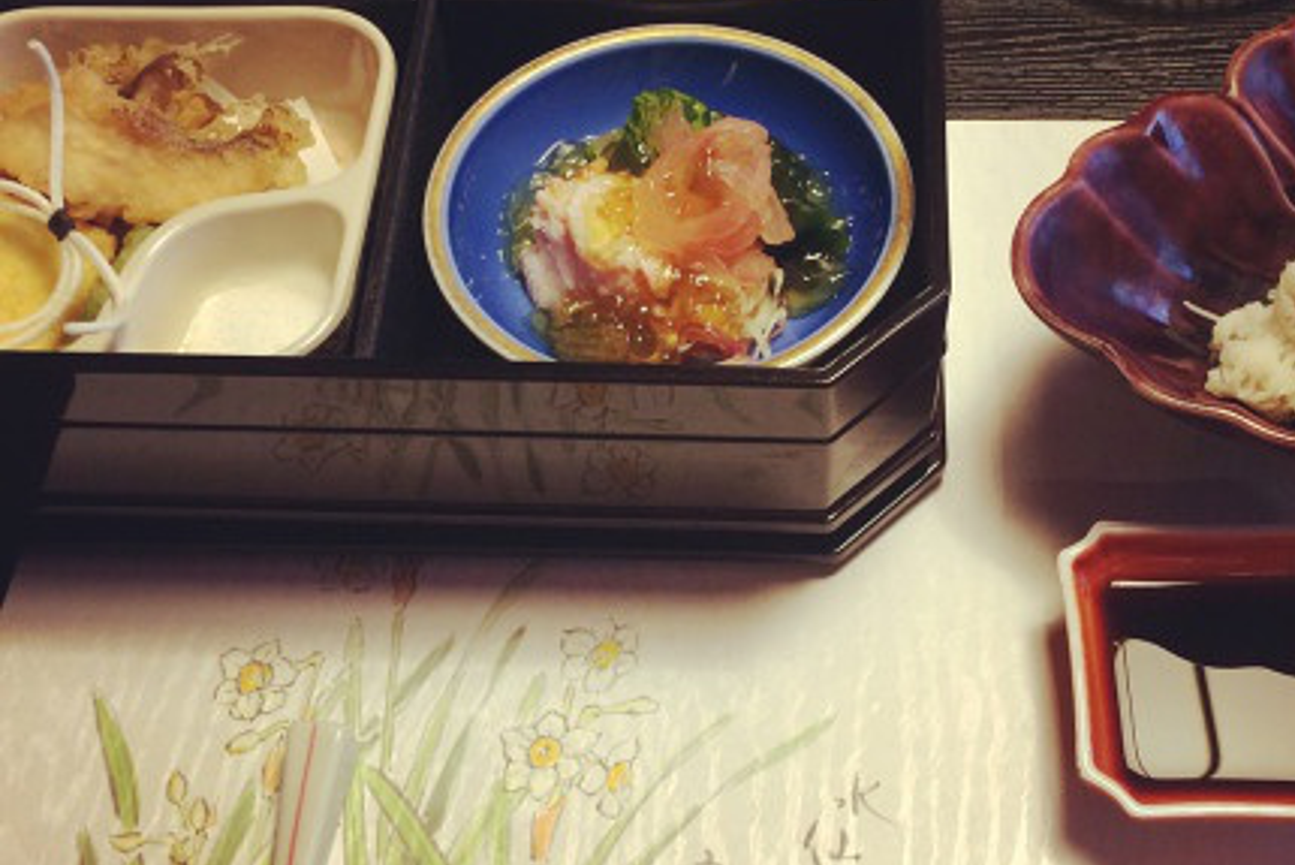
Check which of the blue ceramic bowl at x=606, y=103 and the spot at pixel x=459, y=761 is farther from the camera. the blue ceramic bowl at x=606, y=103
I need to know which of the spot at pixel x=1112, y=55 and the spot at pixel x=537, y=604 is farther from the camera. the spot at pixel x=1112, y=55
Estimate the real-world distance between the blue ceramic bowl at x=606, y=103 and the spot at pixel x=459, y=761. 165 millimetres
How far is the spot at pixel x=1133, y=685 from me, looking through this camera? 426 millimetres
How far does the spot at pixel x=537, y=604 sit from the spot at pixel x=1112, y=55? 206 millimetres
